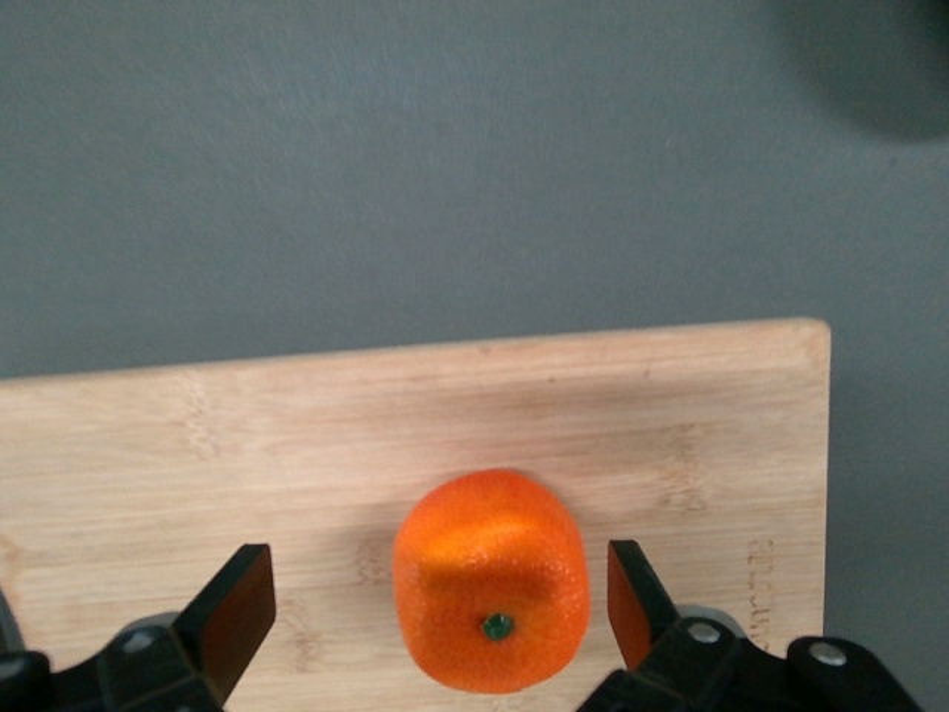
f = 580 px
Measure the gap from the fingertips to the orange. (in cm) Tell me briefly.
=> Around 1.6 cm to the orange.
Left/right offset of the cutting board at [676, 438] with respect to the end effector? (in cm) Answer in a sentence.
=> I'd say 8.5 cm right.
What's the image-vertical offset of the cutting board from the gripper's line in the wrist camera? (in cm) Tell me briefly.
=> Around 2.9 cm up, I think.
